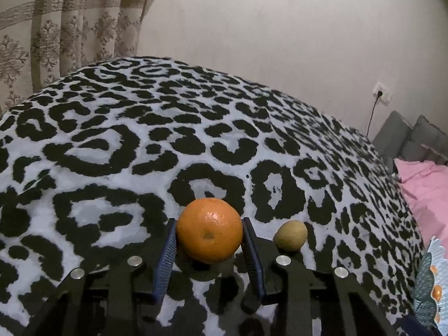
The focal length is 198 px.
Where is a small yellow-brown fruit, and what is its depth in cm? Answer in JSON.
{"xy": [290, 235], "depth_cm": 14.3}
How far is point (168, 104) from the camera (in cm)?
24.8
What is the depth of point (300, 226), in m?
0.146
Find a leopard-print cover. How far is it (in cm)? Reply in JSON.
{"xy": [108, 159], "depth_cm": 16.0}
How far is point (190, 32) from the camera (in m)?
0.865
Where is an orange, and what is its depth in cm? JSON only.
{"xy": [209, 230], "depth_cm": 10.0}
